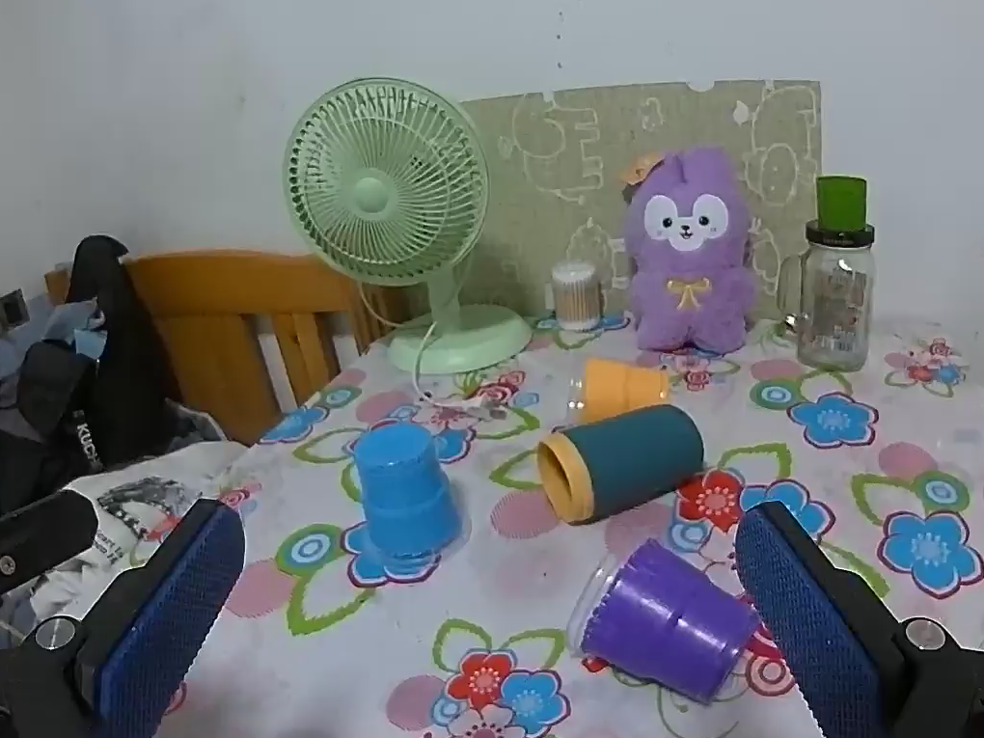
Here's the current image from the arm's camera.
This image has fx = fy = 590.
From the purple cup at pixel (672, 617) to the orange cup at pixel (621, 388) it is 23.3 cm.
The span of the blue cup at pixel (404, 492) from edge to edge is 5.7 cm.
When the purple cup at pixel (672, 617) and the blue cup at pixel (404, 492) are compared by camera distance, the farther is the blue cup.
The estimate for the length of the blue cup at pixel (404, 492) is 9.2 cm.
